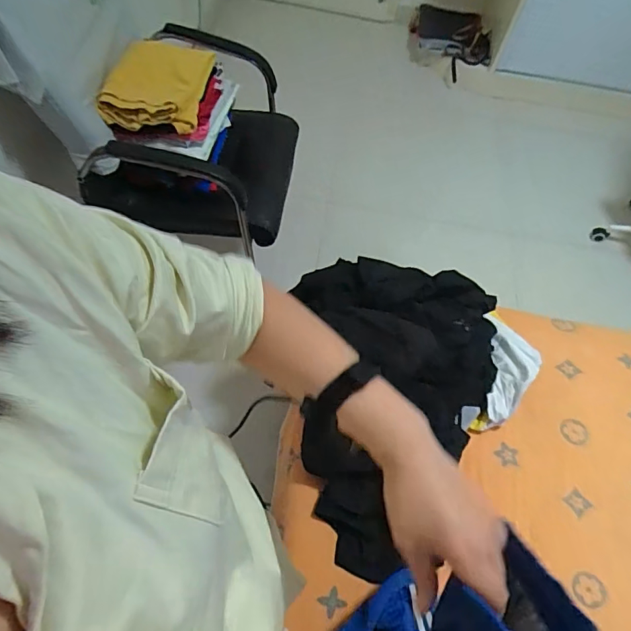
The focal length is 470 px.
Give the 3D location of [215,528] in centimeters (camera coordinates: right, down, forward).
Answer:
(-6.1, 13.0, 28.5)

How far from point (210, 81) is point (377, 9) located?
63.39 inches

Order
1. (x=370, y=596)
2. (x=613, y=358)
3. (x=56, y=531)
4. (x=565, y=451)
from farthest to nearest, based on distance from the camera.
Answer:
1. (x=613, y=358)
2. (x=565, y=451)
3. (x=370, y=596)
4. (x=56, y=531)

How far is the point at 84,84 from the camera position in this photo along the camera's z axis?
107.4cm

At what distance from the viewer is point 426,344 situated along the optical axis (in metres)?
0.921

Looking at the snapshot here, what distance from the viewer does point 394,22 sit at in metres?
2.370

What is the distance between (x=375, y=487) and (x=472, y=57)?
2.091 meters

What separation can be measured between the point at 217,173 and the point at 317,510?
2.479 ft

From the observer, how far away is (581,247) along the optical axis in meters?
1.875

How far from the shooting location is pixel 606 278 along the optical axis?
1923 mm

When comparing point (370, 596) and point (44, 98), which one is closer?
point (370, 596)

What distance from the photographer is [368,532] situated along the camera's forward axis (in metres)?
0.811

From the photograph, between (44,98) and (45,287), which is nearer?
(45,287)

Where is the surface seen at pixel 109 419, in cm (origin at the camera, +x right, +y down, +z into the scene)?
(-10.8, 5.4, 24.3)

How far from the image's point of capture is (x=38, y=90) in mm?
993

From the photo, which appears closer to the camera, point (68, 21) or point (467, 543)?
point (467, 543)

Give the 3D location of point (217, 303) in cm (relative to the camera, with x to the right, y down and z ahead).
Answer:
(-7.7, -0.9, 36.3)

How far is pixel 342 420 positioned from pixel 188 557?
175 mm

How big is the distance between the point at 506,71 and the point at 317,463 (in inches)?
80.75

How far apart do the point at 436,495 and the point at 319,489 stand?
1.704 ft

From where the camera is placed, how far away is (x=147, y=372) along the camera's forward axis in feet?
0.874

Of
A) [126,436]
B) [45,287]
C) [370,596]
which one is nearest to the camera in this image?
[45,287]

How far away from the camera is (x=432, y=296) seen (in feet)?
3.161
